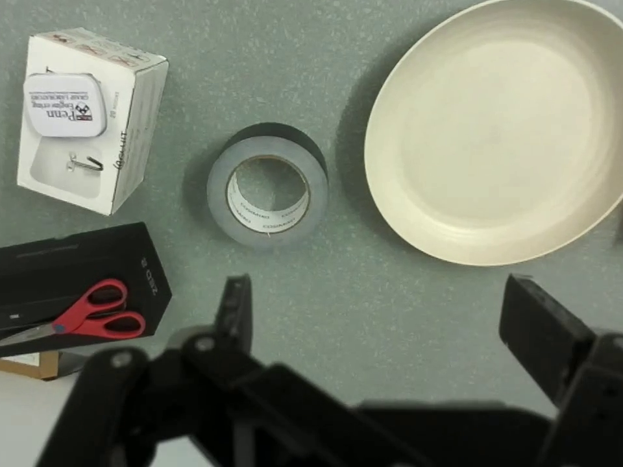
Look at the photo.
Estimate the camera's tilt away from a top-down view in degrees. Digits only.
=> 26
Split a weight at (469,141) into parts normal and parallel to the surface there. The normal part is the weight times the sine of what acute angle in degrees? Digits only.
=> 89
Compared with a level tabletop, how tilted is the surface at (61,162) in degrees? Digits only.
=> 3
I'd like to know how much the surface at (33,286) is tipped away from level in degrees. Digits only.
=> 7
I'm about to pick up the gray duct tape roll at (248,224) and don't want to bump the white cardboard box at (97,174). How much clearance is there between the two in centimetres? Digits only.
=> 6.5
